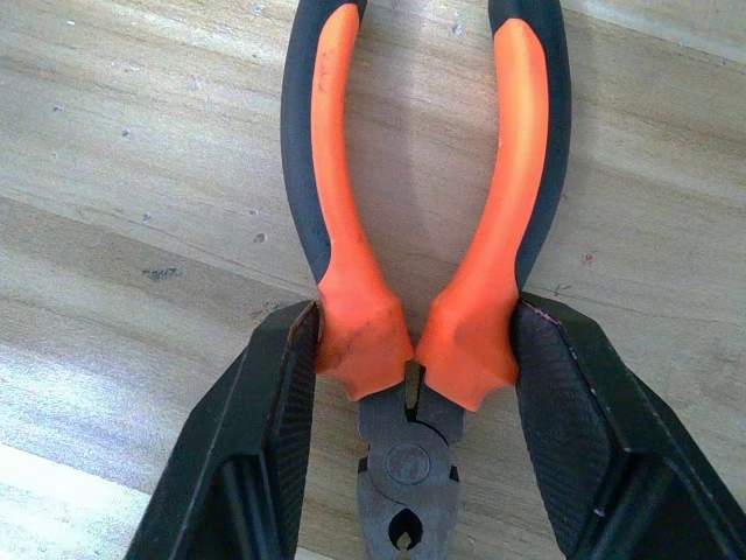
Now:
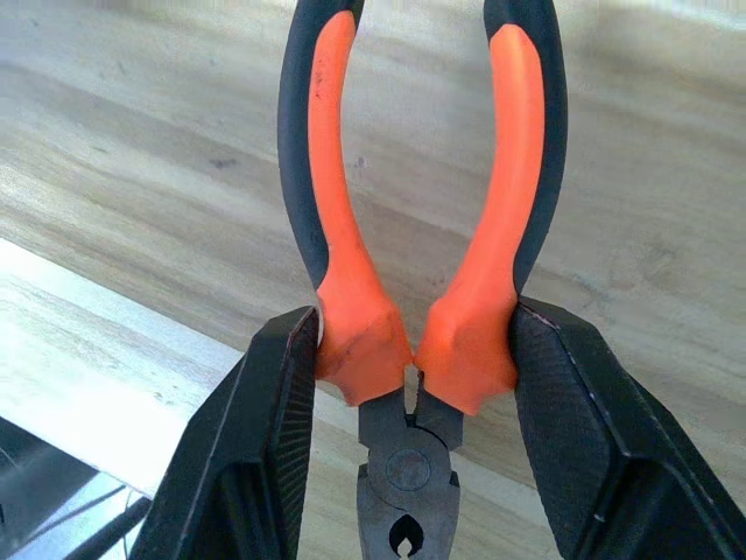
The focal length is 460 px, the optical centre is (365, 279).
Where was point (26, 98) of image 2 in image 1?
out of view
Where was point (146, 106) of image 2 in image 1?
[53, 179]
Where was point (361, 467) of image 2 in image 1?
on the gripper
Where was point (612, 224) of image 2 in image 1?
[673, 312]
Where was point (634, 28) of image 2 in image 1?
[690, 68]
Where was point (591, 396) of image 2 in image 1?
on the gripper
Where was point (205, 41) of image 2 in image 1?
[128, 85]
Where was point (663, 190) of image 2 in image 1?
[728, 268]
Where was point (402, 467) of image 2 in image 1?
moved
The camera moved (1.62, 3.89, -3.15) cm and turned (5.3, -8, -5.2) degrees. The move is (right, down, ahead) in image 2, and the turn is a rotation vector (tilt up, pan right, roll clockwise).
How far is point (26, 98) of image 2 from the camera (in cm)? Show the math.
Match in image 1: out of view, so can't triangulate
Depth ≈ 16.5 cm
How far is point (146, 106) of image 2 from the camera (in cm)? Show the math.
Match in image 1: (53, 179)
Lens distortion: small
With the camera's turn undone = (53, 179) rotated by (-5.3, 8, 5.2) degrees = (151, 206)
Shift in y = 206 − 106 = 100 px
Pixels from centre = 206 − 279 = -73 px
Depth = (focal length × move down − pixels from centre × move ahead) ÷ shift = (460 × 3.89 − (-73) × (-3.15)) ÷ 100 = (1789.4 − 229.95) ÷ 100 = 1559.45 ÷ 100 = 15.6 cm
